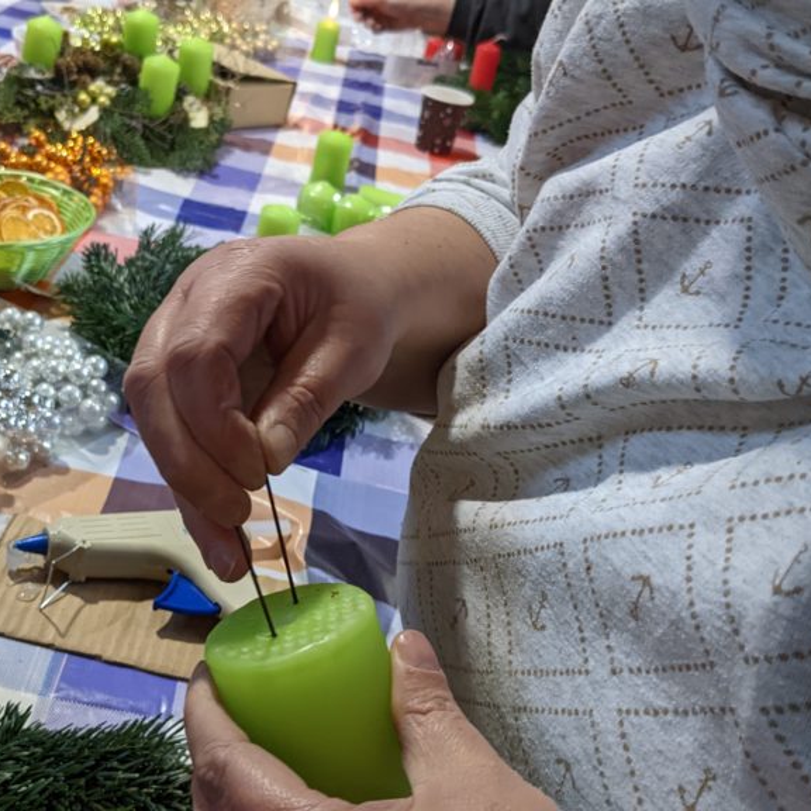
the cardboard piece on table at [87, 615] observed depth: 816 mm
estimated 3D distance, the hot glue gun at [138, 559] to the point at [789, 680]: 390 mm
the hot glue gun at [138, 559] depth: 831 mm
